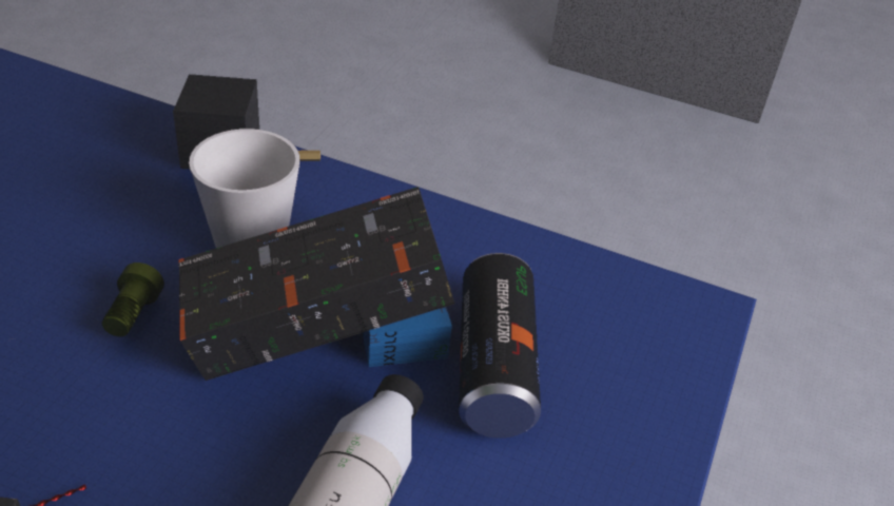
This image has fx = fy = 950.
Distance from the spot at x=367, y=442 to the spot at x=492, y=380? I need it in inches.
3.6 inches.
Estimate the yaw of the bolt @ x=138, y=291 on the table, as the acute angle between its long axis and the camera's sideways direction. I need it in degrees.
81°.
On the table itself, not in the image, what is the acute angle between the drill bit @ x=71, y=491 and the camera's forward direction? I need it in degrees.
55°.
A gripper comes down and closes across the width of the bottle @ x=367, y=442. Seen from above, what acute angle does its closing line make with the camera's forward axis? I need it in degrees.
69°.
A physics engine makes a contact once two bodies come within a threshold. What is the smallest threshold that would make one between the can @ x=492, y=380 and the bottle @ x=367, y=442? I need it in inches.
0.9 inches.
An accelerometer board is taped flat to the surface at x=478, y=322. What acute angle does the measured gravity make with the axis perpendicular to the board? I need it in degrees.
40°.
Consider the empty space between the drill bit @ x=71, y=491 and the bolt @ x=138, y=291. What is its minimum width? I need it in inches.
4.7 inches.
